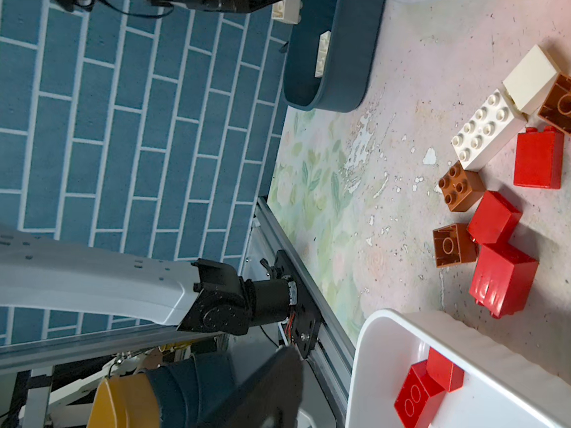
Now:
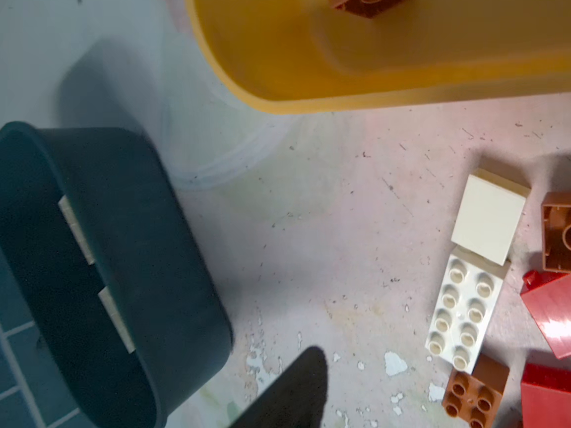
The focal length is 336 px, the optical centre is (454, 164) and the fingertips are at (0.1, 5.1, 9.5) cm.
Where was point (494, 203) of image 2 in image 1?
[537, 64]
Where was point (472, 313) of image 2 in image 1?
[486, 130]
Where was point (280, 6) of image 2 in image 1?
out of view
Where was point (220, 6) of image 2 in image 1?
out of view
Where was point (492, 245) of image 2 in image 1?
[522, 94]
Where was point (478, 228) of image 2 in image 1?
[520, 78]
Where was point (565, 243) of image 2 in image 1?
[558, 105]
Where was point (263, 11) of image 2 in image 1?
out of view
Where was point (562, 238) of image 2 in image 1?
[558, 101]
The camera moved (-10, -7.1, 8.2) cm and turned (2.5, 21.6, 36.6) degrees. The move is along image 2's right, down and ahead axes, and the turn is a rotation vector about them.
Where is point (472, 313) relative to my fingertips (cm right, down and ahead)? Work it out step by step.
Match in image 1: (486, 130)
Lens distortion: small, but non-square pixels can throw off triangulation
Depth by eye ≈ 19.0 cm
Right of the camera ≈ 1.0 cm
Down from the camera ≈ 7.9 cm
Offset = (right, down, depth) − fingertips = (1.0, 7.9, 19.0) − (0.1, 5.1, 9.5) = (0.9, 2.8, 9.5) cm
Would closing now pinch that exact spot? no
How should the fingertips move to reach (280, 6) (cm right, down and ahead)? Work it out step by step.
Match in image 1: out of view, so can't triangulate
Depth by eye ≈ 18.3 cm
Right of the camera ≈ -9.5 cm
Down from the camera ≈ -8.1 cm
Offset = (right, down, depth) − fingertips = (-9.5, -8.1, 18.3) − (0.1, 5.1, 9.5) = (-9.6, -13.2, 8.8) cm
Would closing now pinch that exact spot? no
